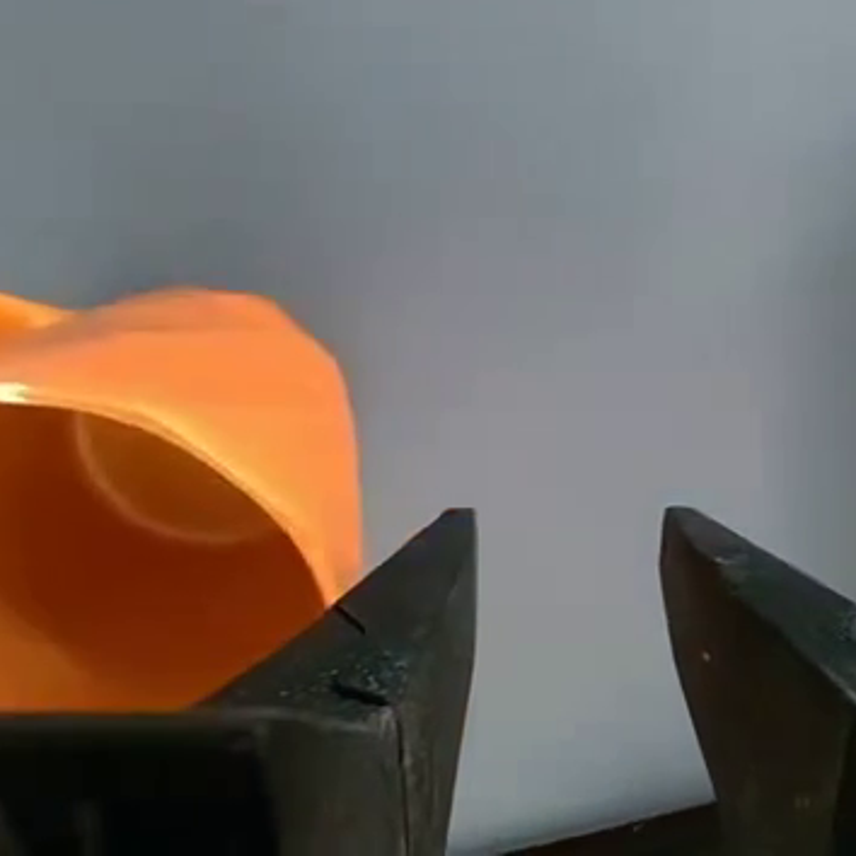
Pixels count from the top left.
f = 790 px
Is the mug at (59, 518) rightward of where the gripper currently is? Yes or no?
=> no
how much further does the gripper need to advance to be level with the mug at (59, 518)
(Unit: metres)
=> 0.059
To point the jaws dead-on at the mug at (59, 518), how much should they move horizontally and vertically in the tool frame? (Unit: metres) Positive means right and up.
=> (-0.112, -0.025)
